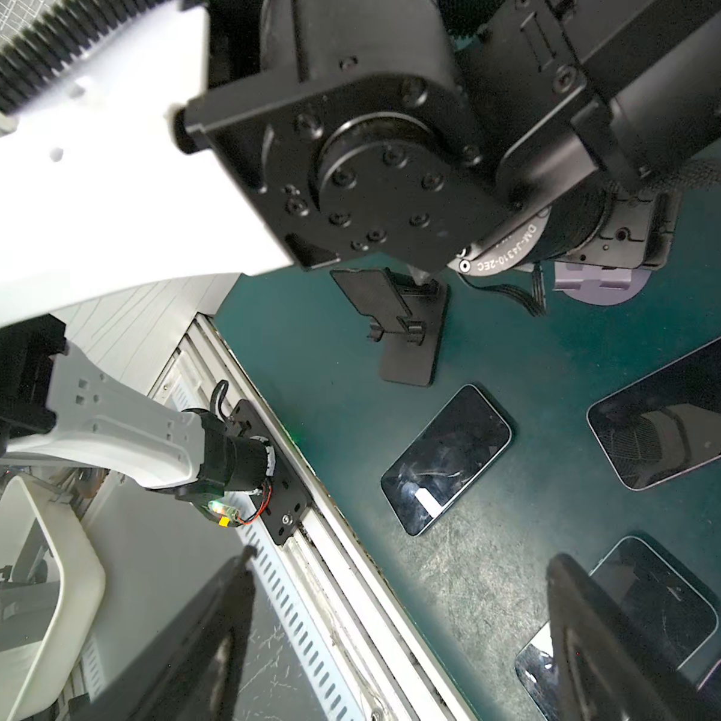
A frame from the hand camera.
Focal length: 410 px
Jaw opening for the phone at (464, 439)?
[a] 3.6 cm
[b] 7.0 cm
[b] 7.0 cm
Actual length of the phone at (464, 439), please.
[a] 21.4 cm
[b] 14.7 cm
[b] 14.7 cm
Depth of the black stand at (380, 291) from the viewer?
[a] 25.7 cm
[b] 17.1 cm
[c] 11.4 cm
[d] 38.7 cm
[d] 38.7 cm
